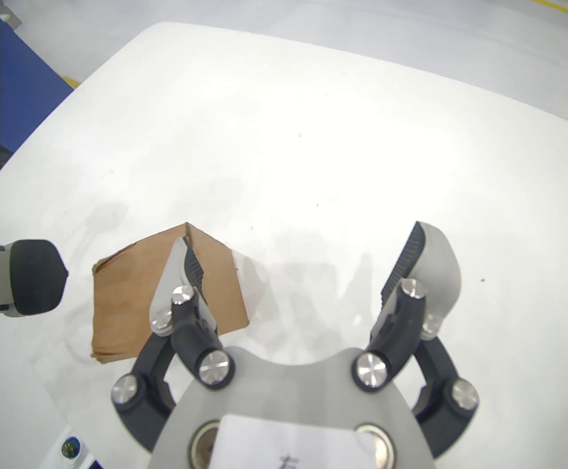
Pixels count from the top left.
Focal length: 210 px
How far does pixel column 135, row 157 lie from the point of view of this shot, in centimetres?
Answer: Roughly 30.8 cm
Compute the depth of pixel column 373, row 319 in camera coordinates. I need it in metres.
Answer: Roughly 0.191 m
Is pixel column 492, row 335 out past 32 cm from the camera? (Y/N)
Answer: N
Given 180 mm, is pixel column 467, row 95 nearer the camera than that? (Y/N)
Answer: N
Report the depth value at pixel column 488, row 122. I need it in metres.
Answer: Roughly 0.255 m
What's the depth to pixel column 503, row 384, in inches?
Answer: Roughly 6.2 in
